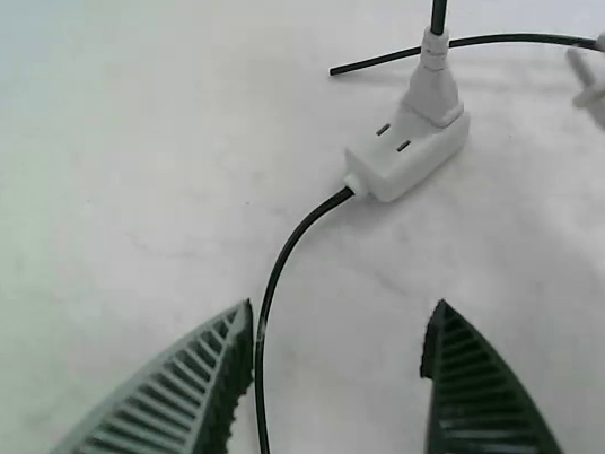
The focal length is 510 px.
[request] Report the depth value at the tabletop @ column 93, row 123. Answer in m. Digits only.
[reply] 0.268
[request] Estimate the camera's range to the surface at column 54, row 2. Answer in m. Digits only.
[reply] 0.315
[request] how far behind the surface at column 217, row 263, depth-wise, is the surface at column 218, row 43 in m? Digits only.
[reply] 0.050
